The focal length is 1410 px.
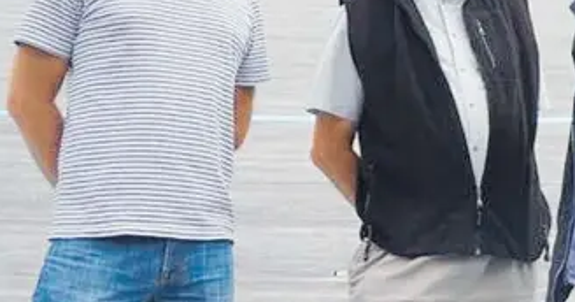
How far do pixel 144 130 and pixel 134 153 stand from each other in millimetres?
52

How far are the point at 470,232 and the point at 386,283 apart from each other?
22cm

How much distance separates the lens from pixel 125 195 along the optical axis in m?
2.93

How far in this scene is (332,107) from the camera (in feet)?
10.6

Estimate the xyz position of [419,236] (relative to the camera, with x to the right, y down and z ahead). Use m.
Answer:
(0.29, 0.19, 3.13)

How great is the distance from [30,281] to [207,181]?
2903mm

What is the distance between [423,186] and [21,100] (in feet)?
2.95

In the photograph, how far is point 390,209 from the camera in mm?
3200

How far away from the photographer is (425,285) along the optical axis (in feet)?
10.2

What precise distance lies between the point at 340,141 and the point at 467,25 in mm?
405

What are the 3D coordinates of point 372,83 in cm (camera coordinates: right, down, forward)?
(19, -15, 317)

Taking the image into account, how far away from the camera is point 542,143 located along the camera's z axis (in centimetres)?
728

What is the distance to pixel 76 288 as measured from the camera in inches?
114

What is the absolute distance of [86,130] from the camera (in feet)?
9.79

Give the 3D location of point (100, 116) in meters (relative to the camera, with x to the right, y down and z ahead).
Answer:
(-0.39, -0.07, 2.97)

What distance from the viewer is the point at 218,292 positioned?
305 cm

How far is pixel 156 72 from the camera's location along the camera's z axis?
9.71 feet

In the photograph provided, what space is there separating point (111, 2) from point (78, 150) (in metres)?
0.31
